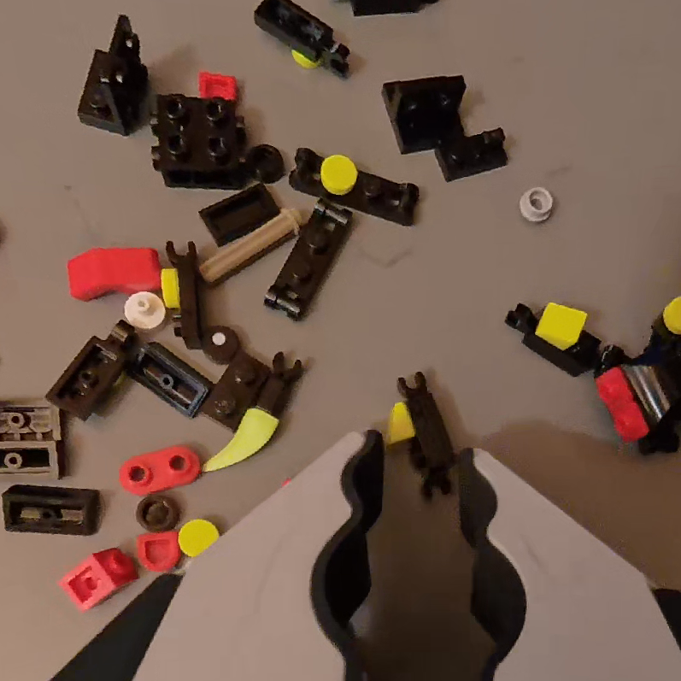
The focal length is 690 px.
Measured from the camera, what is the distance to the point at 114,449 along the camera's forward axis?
0.490 ft

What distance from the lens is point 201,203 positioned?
171mm

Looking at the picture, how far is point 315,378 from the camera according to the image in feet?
0.519

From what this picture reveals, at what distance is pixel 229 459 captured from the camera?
14.7cm

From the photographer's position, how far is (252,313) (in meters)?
0.163

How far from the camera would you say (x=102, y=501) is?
0.475ft

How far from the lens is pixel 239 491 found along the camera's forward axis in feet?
0.485
